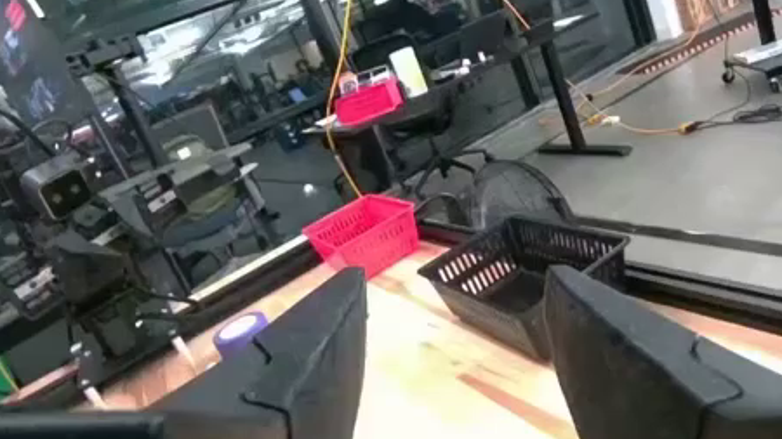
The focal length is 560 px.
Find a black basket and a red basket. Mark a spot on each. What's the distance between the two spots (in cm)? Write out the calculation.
Black basket: pixel (487, 276), depth: about 52.8 cm
Red basket: pixel (374, 101), depth: about 257.1 cm
Offset in the image plane: about 54.4 cm
Depth offset = 257.1 - 52.8 = 204.3 cm
Straight-line distance = sqrt(offset in the image plane^2 + depth offset^2) = sqrt(54.4^2 + 204.3^2) = 211.4 cm
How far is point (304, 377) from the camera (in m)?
0.064
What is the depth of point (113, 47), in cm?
142.1
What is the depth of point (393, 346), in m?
0.510
